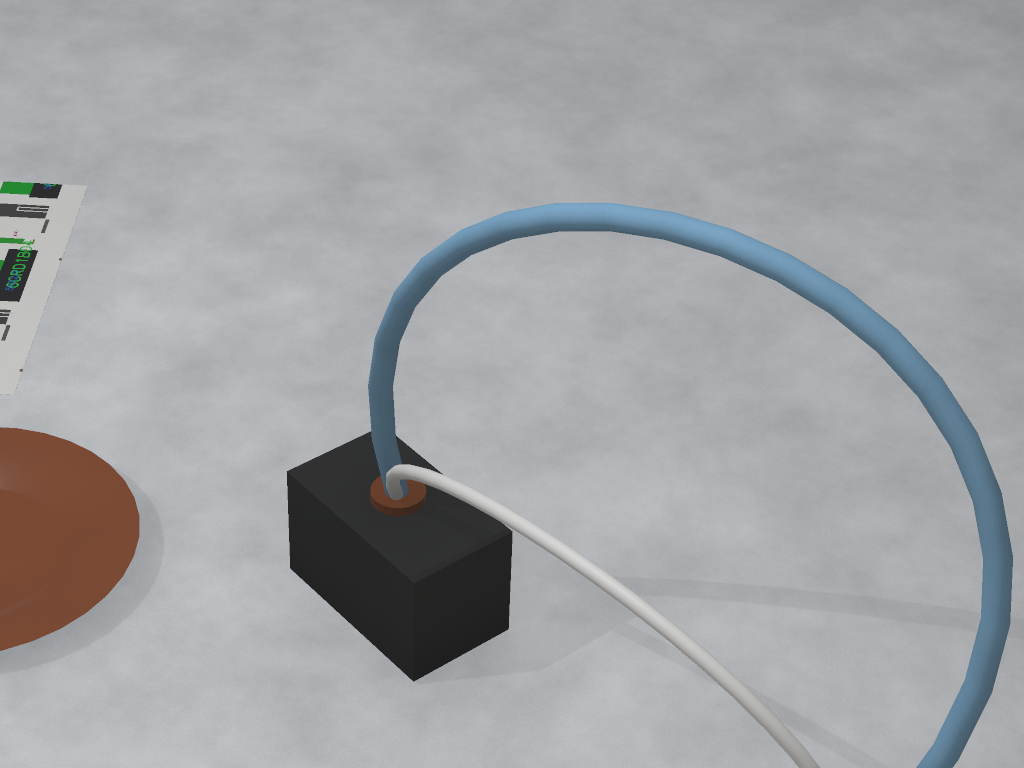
Q1. Depth of point (3, 400) from the viewer? In feet, please. Reply in plain English.
A1. Estimated at 4.2 feet.

Q2. which is nearer, point (435, 371) or point (483, 640)
Reply in plain English.
A2. Point (483, 640) sits closer.

Q3. How far does the camera sit from point (363, 654)? In feet, please. Reply in plain English.
A3. Point (363, 654) sits about 3.7 feet away.

Q4. What distance is there between point (483, 640) and point (653, 593)? In feet, please. Reply in plain English.
A4. I get 0.3 feet.

Q5. In this picture, how far from the camera is point (653, 593)? In feet, please. Reply in plain English.
A5. That's 3.9 feet.

Q6. the depth at point (479, 411)? In feet, please. Reply in plain English.
A6. I'd say 4.2 feet.

